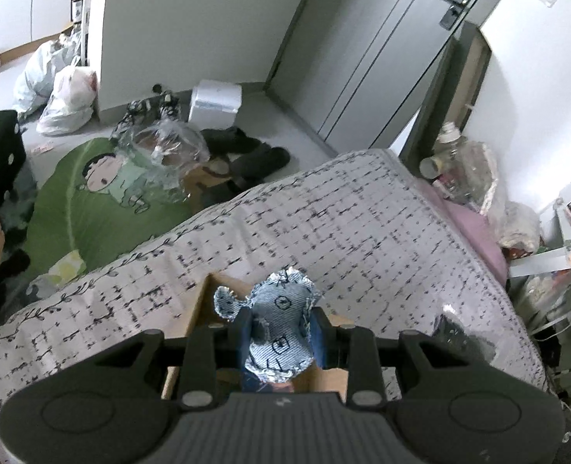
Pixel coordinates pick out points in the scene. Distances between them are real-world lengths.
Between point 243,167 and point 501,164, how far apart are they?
3.110 feet

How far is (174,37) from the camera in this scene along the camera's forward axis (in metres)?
0.890

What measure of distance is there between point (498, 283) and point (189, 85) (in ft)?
4.477

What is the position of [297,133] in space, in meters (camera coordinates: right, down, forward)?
(0.062, -0.486, 1.373)

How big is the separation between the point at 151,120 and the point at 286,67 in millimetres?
772

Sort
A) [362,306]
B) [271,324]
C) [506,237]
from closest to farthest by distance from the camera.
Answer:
[271,324], [362,306], [506,237]

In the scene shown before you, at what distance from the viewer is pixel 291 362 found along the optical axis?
137 millimetres

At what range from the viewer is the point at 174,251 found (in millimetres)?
331

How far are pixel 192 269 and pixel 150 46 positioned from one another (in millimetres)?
1011

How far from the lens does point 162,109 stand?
0.993 metres

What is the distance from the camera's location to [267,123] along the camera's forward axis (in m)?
1.337

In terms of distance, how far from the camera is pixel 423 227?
1.719ft

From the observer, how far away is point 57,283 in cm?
60.0

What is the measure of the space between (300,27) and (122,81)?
0.865m

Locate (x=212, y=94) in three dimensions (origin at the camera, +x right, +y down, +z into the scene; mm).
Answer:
(-299, -575, 1085)

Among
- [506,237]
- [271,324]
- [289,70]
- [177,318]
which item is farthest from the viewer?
[289,70]

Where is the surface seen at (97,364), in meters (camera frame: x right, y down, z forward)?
(-0.054, 0.038, 0.064)

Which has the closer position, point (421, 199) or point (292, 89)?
point (421, 199)

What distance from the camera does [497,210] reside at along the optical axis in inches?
25.96

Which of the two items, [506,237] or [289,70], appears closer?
[506,237]

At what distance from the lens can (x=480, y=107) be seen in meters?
0.788

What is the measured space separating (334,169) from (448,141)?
1.262ft
